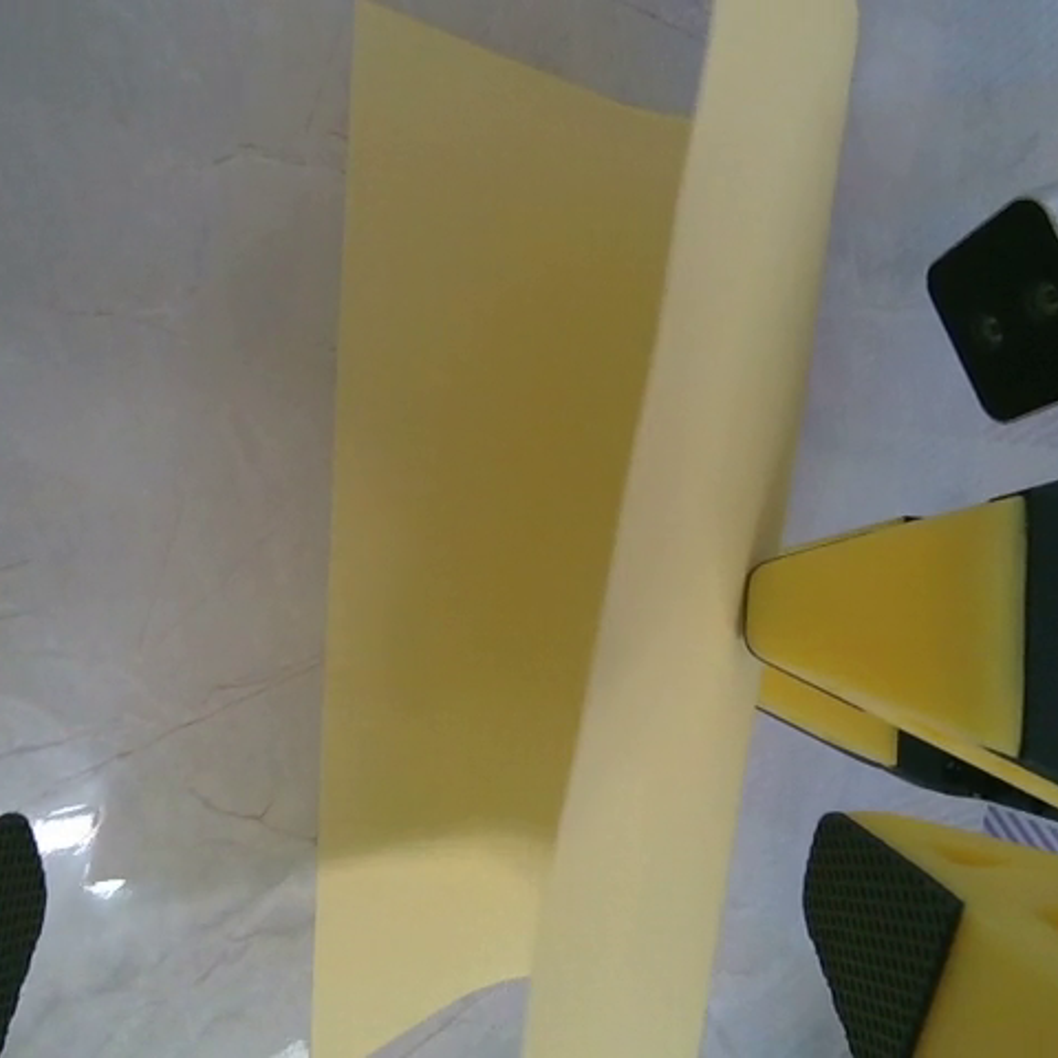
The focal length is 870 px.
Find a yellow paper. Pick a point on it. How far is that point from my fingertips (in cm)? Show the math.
Where the fingertips would meet: pixel (420, 859), depth ≈ 9.3 cm
Yellow paper: pixel (510, 197), depth ≈ 16.0 cm
Ahead = object depth − fingertip depth = 16.0 − 9.3 = 6.7 cm
Right of the fingertips ≈ 1.7 cm
Down from the fingertips ≈ -9.7 cm
Distance = √(ahead² + right² + down²) = √(6.7² + 1.7² + (-9.7)²) = 11.9 cm
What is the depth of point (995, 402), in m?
0.197
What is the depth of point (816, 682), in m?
0.132
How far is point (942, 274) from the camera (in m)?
0.199
